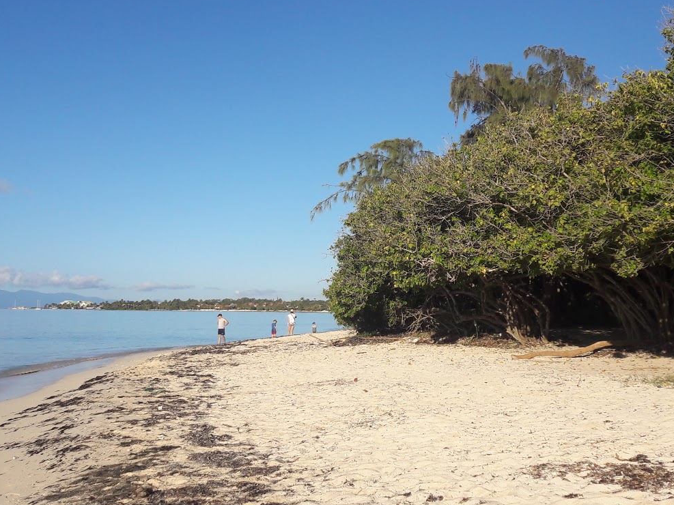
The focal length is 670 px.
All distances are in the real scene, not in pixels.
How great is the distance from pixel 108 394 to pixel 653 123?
12116mm

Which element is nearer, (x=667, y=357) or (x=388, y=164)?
(x=667, y=357)

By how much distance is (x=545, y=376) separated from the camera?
12.6 metres

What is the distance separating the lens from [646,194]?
11337 mm

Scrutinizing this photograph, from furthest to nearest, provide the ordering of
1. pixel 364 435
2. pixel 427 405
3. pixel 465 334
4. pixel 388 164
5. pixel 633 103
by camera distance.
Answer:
pixel 388 164 → pixel 465 334 → pixel 633 103 → pixel 427 405 → pixel 364 435

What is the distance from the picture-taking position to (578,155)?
50.0 ft

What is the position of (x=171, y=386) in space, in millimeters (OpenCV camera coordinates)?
(-3531, 2871, 14813)

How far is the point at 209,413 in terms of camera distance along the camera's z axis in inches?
425

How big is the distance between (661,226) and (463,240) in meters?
7.09

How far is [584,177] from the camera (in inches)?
530

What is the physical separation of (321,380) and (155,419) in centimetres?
416

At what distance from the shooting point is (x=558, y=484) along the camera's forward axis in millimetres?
5831

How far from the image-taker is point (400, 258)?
18.9 m

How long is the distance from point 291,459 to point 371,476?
1.24m

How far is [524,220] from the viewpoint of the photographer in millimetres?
16297

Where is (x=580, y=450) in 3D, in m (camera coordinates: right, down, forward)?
(2.54, 2.07, 6.90)

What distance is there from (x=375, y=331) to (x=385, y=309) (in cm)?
229

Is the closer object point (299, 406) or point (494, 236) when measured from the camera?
point (299, 406)

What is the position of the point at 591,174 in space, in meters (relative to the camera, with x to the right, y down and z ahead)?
(5.15, -1.58, 13.27)

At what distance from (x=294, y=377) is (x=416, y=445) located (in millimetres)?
7533

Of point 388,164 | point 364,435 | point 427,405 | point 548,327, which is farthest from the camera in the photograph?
point 388,164

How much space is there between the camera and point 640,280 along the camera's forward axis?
1549cm

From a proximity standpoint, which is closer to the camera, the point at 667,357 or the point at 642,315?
the point at 667,357
